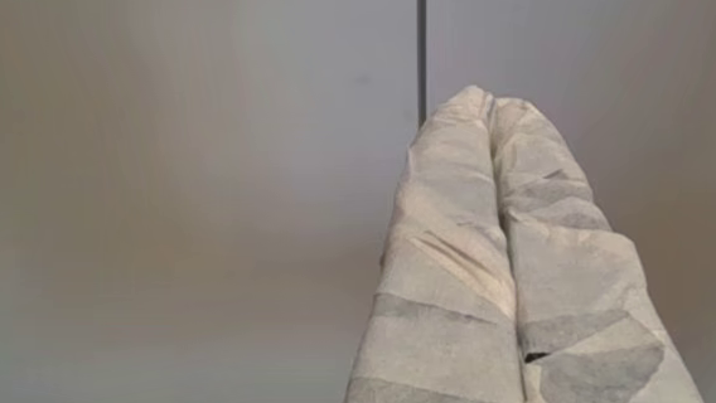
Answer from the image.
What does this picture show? Two gripper fingers wrapped in wrinkled off-white tape are held close together in front of a plain, blurry grey-brown surface with a dark vertical line.
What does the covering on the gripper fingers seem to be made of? Paper-like masking tape
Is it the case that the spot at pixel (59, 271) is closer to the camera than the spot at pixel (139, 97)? nope
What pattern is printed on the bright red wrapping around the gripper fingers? The wrapping is off-white, not red, with no printed pattern.
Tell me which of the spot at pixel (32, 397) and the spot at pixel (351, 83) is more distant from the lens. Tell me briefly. Probably the spot at pixel (32, 397).
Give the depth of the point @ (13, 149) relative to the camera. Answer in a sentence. It's roughly 17.0 inches from the lens.
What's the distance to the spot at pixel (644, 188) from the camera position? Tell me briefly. 19.7 inches.
